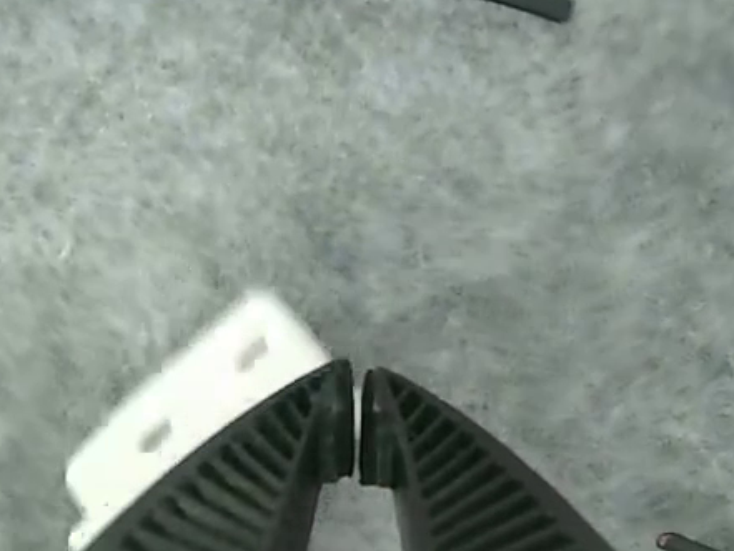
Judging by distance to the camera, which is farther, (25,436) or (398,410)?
(25,436)

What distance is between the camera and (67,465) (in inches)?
6.13

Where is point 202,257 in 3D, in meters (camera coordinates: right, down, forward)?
(-0.034, -0.004, 0.157)

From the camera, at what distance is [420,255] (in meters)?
0.157

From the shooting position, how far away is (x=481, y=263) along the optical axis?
0.514ft

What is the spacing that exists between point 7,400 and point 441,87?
0.357 ft

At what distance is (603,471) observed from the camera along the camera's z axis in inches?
6.13

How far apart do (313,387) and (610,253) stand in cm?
7.4

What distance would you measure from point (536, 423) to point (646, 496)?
0.092 feet

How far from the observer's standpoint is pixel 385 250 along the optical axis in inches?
6.18

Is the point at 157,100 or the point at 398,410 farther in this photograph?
the point at 157,100

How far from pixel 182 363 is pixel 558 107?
0.304 feet

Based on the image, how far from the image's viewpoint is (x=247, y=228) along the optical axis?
0.157 metres

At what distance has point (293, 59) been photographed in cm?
15.8

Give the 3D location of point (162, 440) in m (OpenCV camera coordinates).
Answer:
(-0.037, 0.030, 0.138)

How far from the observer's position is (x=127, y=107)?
0.158 m

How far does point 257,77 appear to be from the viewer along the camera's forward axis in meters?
0.158

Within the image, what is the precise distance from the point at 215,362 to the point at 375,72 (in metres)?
0.068

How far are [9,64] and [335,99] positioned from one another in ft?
0.216

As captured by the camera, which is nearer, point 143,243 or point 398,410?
point 398,410

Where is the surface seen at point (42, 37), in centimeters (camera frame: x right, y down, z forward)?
(-6.6, -4.8, 15.8)
